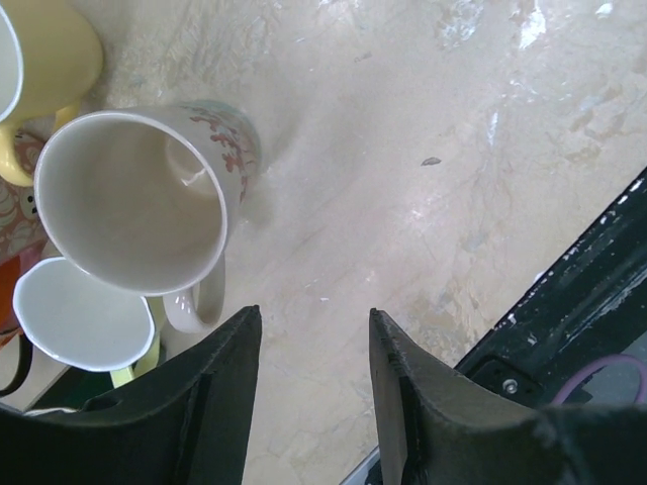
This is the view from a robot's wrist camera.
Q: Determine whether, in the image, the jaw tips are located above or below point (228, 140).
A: Below.
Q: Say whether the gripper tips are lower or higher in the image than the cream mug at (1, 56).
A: Lower.
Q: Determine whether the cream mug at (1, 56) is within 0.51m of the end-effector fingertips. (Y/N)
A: Y.
